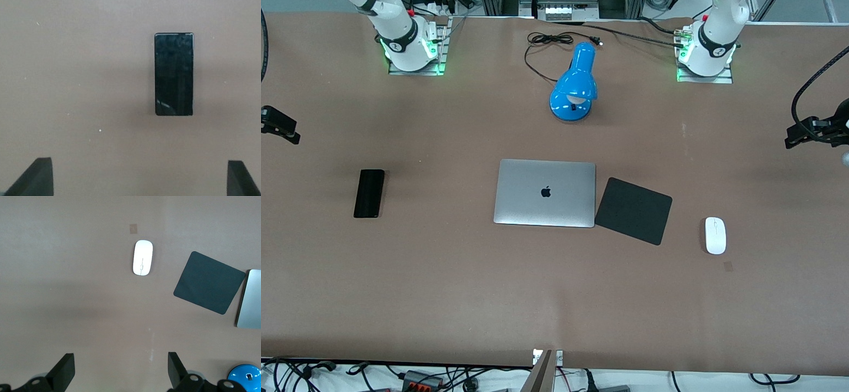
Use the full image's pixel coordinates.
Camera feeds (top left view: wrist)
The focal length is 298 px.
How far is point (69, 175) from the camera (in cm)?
59.1
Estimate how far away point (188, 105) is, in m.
0.56
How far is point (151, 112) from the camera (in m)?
0.57
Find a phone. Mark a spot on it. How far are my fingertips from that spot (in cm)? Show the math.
Where the fingertips would meet: pixel (142, 167), depth ≈ 16.4 cm
Phone: pixel (173, 73), depth ≈ 55.4 cm
Forward = object depth - fingertip depth = 55.4 - 16.4 = 39.0 cm
Right of the fingertips ≈ 3.2 cm
Down from the fingertips ≈ -3.3 cm
Distance = sqrt(forward^2 + right^2 + down^2) = sqrt(39.0^2 + 3.2^2 + (-3.3)^2) = 39.3 cm
